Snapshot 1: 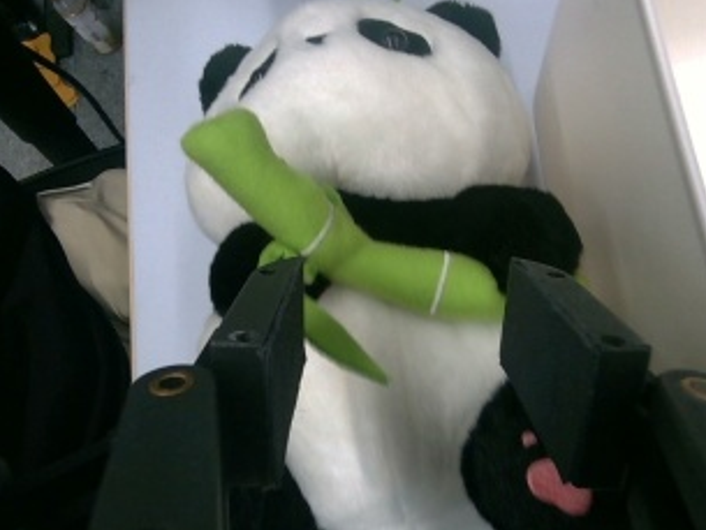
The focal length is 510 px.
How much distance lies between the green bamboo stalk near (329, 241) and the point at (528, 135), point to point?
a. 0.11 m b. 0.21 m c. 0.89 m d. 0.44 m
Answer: a
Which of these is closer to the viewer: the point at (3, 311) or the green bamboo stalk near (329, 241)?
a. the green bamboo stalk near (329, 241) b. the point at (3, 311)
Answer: a
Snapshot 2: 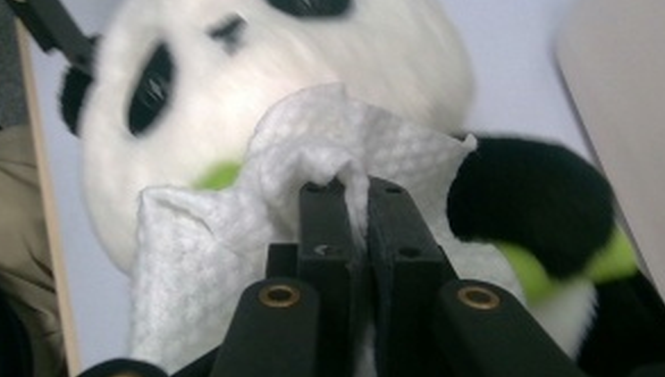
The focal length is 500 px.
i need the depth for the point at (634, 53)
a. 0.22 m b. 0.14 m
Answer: a
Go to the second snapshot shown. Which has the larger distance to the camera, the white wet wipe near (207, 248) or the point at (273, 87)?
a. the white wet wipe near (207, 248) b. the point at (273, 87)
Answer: b
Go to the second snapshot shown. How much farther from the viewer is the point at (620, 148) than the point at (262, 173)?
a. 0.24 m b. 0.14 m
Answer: b
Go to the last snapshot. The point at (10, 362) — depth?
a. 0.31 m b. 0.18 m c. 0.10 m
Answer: a
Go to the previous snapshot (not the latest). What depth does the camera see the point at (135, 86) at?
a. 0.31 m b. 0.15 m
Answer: a
